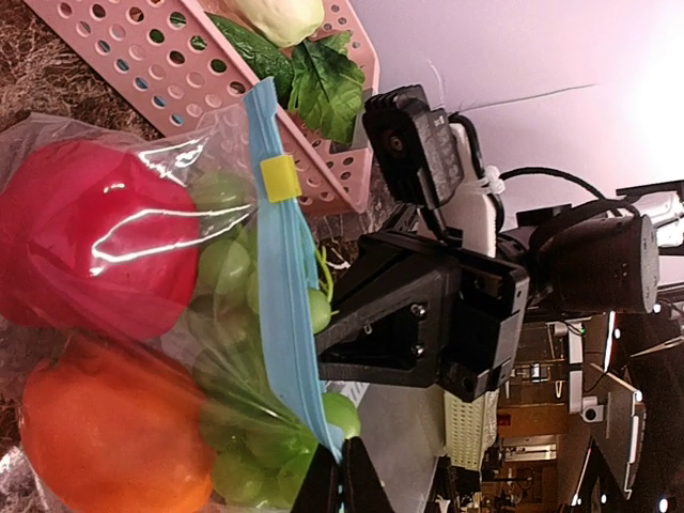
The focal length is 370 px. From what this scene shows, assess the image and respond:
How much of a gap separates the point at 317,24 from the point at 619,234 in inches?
9.75

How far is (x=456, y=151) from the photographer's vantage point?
15.3cm

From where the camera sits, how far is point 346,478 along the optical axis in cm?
7.1

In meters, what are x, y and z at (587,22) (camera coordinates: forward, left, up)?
(0.425, -0.430, 0.396)

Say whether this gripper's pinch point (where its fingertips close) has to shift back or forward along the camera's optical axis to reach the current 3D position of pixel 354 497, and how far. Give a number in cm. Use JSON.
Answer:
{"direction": "back", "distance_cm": 2.9}

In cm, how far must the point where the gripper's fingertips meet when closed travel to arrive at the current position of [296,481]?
2.5

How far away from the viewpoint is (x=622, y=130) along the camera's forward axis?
48.8 centimetres

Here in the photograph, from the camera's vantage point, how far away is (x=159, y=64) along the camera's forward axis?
0.477 ft

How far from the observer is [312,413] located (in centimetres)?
8.1

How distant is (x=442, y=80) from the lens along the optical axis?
576 mm

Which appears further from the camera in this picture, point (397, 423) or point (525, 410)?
point (525, 410)

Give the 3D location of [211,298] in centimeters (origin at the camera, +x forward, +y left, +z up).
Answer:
(12.2, 4.2, -1.4)

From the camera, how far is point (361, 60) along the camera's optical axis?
32.5 cm

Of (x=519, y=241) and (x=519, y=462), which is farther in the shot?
(x=519, y=462)

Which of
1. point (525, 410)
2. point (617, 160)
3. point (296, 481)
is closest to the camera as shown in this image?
point (296, 481)

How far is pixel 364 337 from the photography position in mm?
188

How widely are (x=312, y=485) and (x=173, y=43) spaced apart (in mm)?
172

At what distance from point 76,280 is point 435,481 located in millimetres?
754

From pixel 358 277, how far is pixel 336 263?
202 mm

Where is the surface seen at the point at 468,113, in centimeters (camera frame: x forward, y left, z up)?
(58.5, -24.1, 25.5)

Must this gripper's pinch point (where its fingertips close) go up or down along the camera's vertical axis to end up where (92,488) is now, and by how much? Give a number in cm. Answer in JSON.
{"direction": "down", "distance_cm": 2.4}

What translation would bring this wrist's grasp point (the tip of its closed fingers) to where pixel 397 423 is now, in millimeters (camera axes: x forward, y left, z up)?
(372, -86, -174)

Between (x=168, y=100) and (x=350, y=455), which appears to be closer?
(x=350, y=455)

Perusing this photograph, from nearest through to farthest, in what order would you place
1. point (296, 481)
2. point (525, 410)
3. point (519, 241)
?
point (296, 481) < point (519, 241) < point (525, 410)

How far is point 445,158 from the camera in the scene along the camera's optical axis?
0.500 ft

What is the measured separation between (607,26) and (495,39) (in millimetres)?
212

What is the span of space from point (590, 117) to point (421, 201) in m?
0.58
